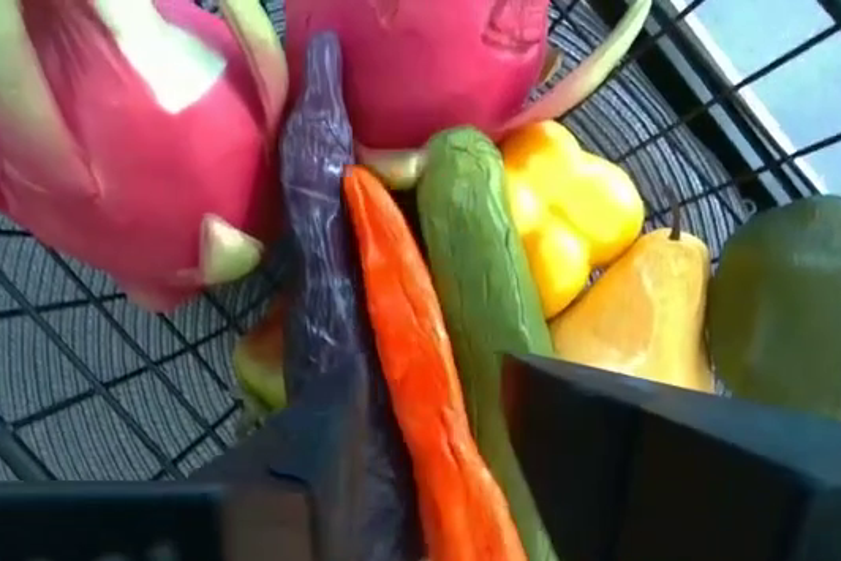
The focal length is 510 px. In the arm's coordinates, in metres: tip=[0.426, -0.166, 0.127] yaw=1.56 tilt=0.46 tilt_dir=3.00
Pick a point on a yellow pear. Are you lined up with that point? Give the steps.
Yellow pear: pixel (648, 316)
Where the gripper would land: (419, 365)
Offset right in the image ≈ 0.079 m
Offset up in the image ≈ 0.014 m
Image right, in the arm's axes = (cos(yaw), sin(yaw)) = (cos(1.56), sin(1.56)) = (0.011, 1.000)
Image up, in the arm's axes = (-sin(yaw), cos(yaw)) = (-1.000, 0.011)
Move = offset right × image right + offset up × image up = 0.079 × (0.011, 1.000) + 0.014 × (-1.000, 0.011) = (-0.013, 0.079) m
Target = tip + move = (0.426, -0.166) + (-0.013, 0.079) = (0.413, -0.087) m
Distance to move = √((-0.013)² + 0.079²) = 0.080 m
Lined up (within 0.02 m)? 0.080 ≥ 0.02, so no
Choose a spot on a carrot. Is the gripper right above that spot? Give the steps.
Carrot: pixel (410, 364)
Where the gripper would land: (419, 365)
Offset right in the image ≈ -0.002 m
Offset up in the image ≈ 0.000 m
Image right, in the arm's axes = (cos(yaw), sin(yaw)) = (cos(1.56), sin(1.56)) = (0.011, 1.000)
Image up, in the arm's axes = (-sin(yaw), cos(yaw)) = (-1.000, 0.011)
Move = offset right × image right + offset up × image up = -0.002 × (0.011, 1.000) + 0.000 × (-1.000, 0.011) = (0.000, -0.002) m
Target = tip + move = (0.426, -0.166) + (0.000, -0.002) = (0.426, -0.168) m
Distance to move = √(0.000² + (-0.002)²) = 0.002 m
Lined up (within 0.02 m)? 0.002 < 0.02, so yes
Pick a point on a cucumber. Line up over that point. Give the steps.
Cucumber: pixel (481, 285)
Where the gripper would land: (419, 365)
Offset right in the image ≈ 0.018 m
Offset up in the image ≈ 0.022 m
Image right, in the arm's axes = (cos(yaw), sin(yaw)) = (cos(1.56), sin(1.56)) = (0.011, 1.000)
Image up, in the arm's axes = (-sin(yaw), cos(yaw)) = (-1.000, 0.011)
Move = offset right × image right + offset up × image up = 0.018 × (0.011, 1.000) + 0.022 × (-1.000, 0.011) = (-0.022, 0.018) m
Target = tip + move = (0.426, -0.166) + (-0.022, 0.018) = (0.404, -0.148) m
Distance to move = √((-0.022)² + 0.018²) = 0.028 m
Lined up to begin with (within 0.02 m)? 0.028 ≥ 0.02, so no
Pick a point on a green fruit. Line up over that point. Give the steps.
Green fruit: pixel (805, 308)
Where the gripper would land: (419, 365)
Offset right in the image ≈ 0.110 m
Offset up in the image ≈ 0.015 m
Image right, in the arm's axes = (cos(yaw), sin(yaw)) = (cos(1.56), sin(1.56)) = (0.011, 1.000)
Image up, in the arm's axes = (-sin(yaw), cos(yaw)) = (-1.000, 0.011)
Move = offset right × image right + offset up × image up = 0.110 × (0.011, 1.000) + 0.015 × (-1.000, 0.011) = (-0.014, 0.110) m
Target = tip + move = (0.426, -0.166) + (-0.014, 0.110) = (0.412, -0.056) m
Distance to move = √((-0.014)² + 0.110²) = 0.111 m
Lined up to begin with (within 0.02 m)? 0.111 ≥ 0.02, so no
